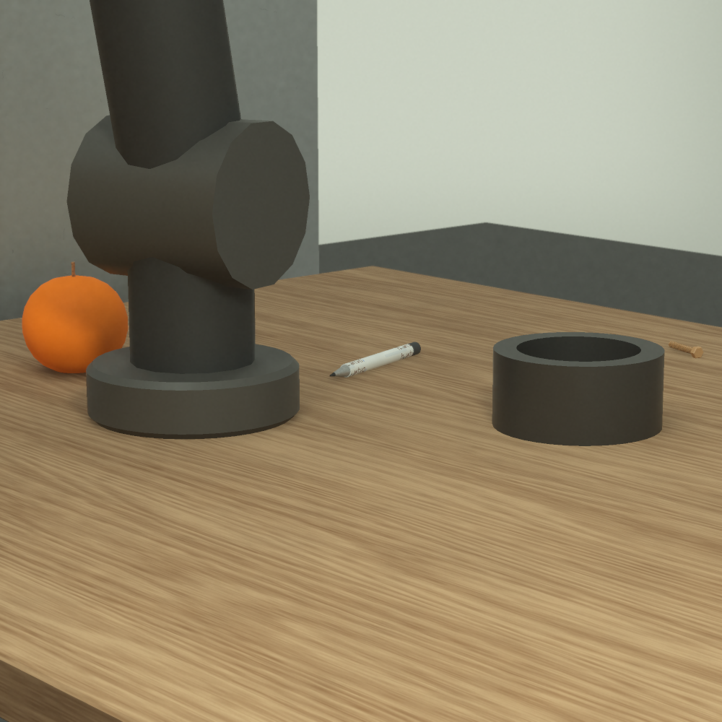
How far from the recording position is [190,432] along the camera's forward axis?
1.148m

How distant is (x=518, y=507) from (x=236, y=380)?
22.2cm

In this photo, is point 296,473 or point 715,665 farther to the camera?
point 296,473

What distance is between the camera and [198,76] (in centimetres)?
112.2

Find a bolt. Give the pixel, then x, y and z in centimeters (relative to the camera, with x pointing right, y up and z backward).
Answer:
(687,349), at (23.6, 0.9, -138.5)

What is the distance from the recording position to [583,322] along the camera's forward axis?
4.957 feet

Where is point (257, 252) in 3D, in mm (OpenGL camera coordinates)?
(-62, 65, -1157)

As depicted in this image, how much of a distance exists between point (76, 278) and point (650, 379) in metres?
0.413

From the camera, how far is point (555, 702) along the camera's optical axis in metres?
0.749

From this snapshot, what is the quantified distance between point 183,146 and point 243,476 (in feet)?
0.672

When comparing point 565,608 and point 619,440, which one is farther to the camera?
point 619,440

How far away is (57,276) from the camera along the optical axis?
166.0cm

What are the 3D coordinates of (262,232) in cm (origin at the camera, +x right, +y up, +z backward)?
(-6.0, 7.7, -116.0)

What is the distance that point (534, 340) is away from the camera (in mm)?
1204

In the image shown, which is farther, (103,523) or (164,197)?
(164,197)

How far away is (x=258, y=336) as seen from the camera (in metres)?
1.458

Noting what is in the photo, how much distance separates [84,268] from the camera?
1.678 m

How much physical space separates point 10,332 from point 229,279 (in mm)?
385
